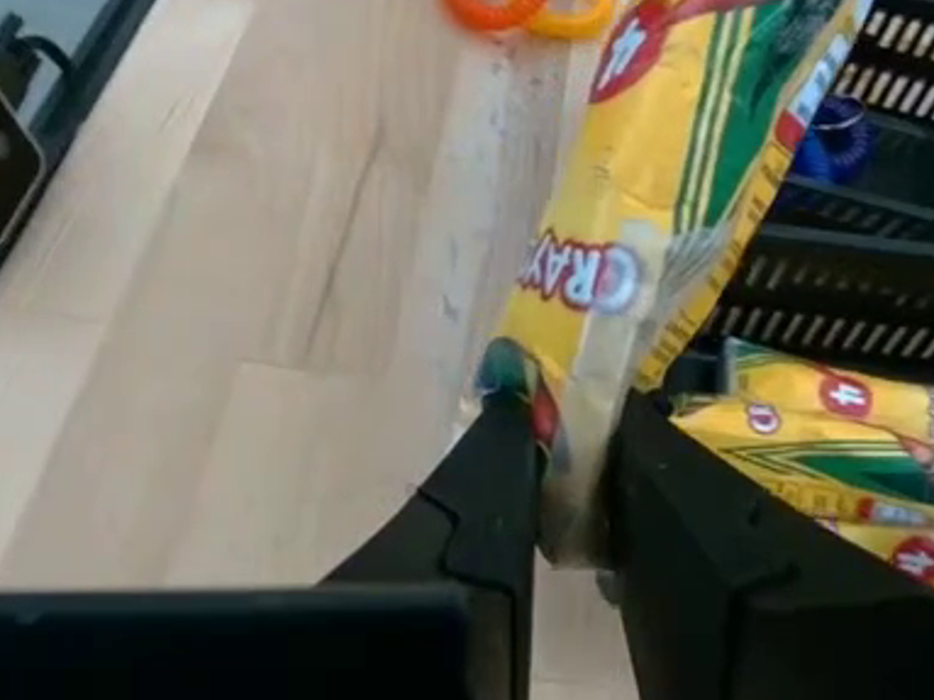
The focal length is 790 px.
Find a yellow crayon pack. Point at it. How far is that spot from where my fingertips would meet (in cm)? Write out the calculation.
Where the fingertips would meet: pixel (563, 426), depth ≈ 10.9 cm
Yellow crayon pack: pixel (735, 32), depth ≈ 9.3 cm
Forward = object depth − fingertip depth = 9.3 − 10.9 = -1.6 cm
Right of the fingertips ≈ 1.9 cm
Down from the fingertips ≈ -4.9 cm
Total distance = √(forward² + right² + down²) = √((-1.6)² + 1.9² + (-4.9)²) = 5.5 cm
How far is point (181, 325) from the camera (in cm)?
26.2
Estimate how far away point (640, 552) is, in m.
0.081
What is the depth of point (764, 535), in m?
0.066
